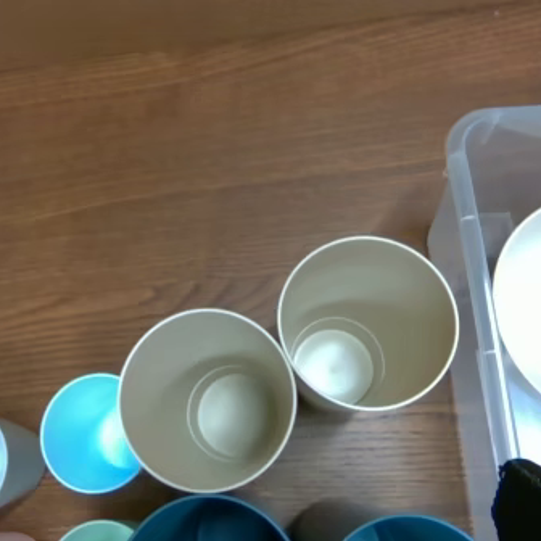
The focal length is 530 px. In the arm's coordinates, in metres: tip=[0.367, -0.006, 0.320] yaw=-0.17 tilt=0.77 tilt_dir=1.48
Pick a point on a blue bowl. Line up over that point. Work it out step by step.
Blue bowl: at (92, 464)
Where the gripper would land: (266, 465)
Offset right in the image ≈ -0.126 m
Offset up in the image ≈ -0.003 m
Image right, in the arm's axes = (cos(yaw), sin(yaw)) = (cos(-0.17), sin(-0.17)) = (0.986, -0.169)
Image up, in the arm's axes = (-sin(yaw), cos(yaw)) = (0.169, 0.986)
Move = offset right × image right + offset up × image up = -0.126 × (0.986, -0.169) + (-0.003) × (0.169, 0.986) = (-0.125, 0.018) m
Target = tip + move = (0.367, -0.006) + (-0.125, 0.018) = (0.242, 0.012) m
Length of the move = √((-0.125)² + 0.018²) = 0.126 m
Lined up before the move (within 0.02 m)? 0.126 ≥ 0.02, so no
